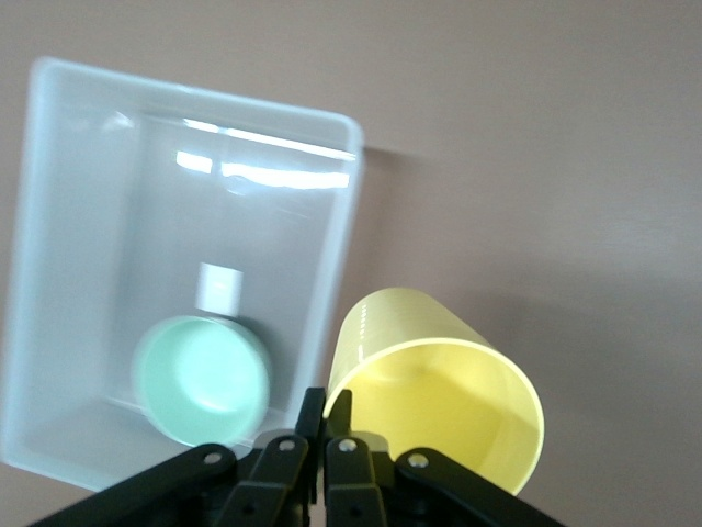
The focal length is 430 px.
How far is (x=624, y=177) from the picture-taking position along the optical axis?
0.349m

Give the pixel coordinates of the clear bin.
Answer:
(77, 220)

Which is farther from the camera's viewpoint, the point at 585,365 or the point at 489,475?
the point at 585,365

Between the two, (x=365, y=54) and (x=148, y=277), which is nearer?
(x=365, y=54)

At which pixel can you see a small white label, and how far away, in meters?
(219,288), 0.410 meters

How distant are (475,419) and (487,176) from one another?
0.781 ft

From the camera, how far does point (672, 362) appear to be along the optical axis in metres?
0.360

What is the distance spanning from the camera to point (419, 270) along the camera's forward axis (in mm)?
381

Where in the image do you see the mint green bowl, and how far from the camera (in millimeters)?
(203, 379), 419 millimeters

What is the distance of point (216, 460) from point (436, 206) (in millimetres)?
303

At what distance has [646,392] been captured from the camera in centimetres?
36.6

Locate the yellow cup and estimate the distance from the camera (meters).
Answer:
[439,395], 0.211 meters

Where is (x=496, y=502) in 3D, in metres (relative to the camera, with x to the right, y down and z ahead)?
(0.032, 0.052, 0.094)

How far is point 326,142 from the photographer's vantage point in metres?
0.356

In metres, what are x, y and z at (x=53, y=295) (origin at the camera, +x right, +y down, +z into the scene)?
(-0.258, 0.024, 0.361)

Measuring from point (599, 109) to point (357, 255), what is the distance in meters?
0.235

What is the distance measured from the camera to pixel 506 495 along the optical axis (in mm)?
97

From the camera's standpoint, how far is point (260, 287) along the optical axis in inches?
15.90

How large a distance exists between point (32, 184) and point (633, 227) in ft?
1.569

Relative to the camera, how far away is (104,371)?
43.9cm
